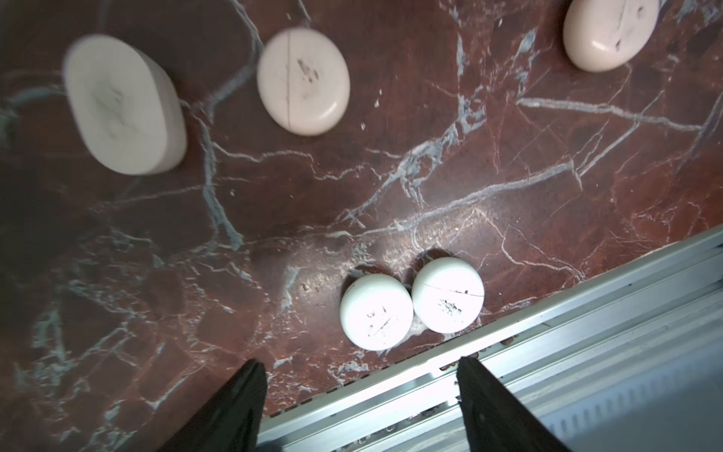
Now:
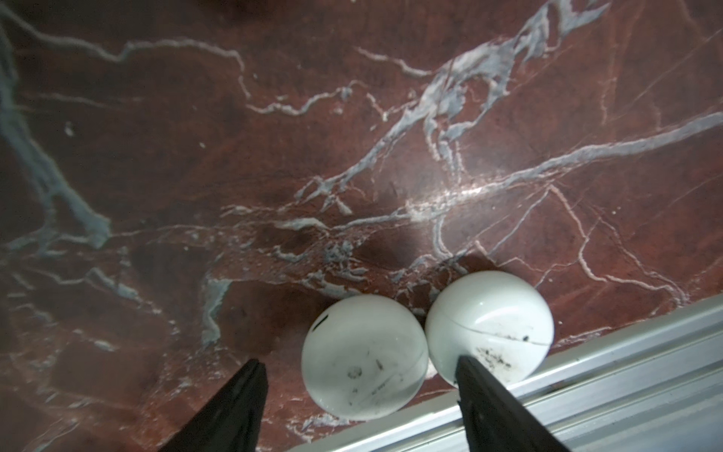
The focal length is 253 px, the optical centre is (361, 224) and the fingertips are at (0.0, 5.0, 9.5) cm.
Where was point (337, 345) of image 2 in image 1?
[360, 298]
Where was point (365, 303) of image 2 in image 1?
[374, 277]
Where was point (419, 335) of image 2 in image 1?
[407, 296]
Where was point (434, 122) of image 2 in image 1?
[405, 179]
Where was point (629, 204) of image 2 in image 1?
[525, 216]
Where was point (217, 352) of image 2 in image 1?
[289, 314]
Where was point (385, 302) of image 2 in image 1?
[386, 277]
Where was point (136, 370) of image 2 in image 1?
[242, 326]
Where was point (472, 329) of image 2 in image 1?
[435, 287]
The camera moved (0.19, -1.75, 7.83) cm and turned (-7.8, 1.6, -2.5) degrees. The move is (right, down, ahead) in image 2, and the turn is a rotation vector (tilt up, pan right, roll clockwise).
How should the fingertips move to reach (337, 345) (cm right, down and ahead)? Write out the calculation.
Match in image 1: (360, 298)
Lens distortion: small
Corrected for the turn = (360, 298) rotated by (7.8, -1.6, 2.5) degrees = (351, 262)
Shift in y = 262 - 345 = -83 px
Pixels from centre = 262 - 224 = 38 px
Depth = (focal length * move down - pixels from centre * move ahead) / shift = (253 * (-1.75) - 38 * 7.83) / (-83) = (-442.75 - 297.54) / (-83) = -740.29 / (-83) = 8.9 cm
Right of the camera: about -0.8 cm
Down from the camera: about 4.0 cm
Offset = (right, down, depth) - fingertips = (-0.8, 4.0, 8.9) - (0.0, 5.0, 9.5) = (-0.8, -1.0, -0.6) cm
Between the fingers? maybe
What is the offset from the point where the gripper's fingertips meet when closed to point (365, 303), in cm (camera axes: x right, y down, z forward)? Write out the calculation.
Match in image 1: (374, 277)
Lens distortion: small
Corrected for the turn = (374, 277) rotated by (7.8, -1.6, 2.5) degrees = (365, 242)
Shift in y = 242 - 303 = -61 px
Pixels from centre = 242 - 224 = 18 px
Depth = (focal length * move down - pixels from centre * move ahead) / shift = (253 * (-1.75) - 18 * 7.83) / (-61) = (-442.75 - 140.94) / (-61) = -583.69 / (-61) = 9.6 cm
Right of the camera: about 0.2 cm
Down from the camera: about 2.8 cm
Offset = (right, down, depth) - fingertips = (0.2, 2.8, 9.6) - (0.0, 5.0, 9.5) = (0.2, -2.2, 0.1) cm
Between the fingers? no
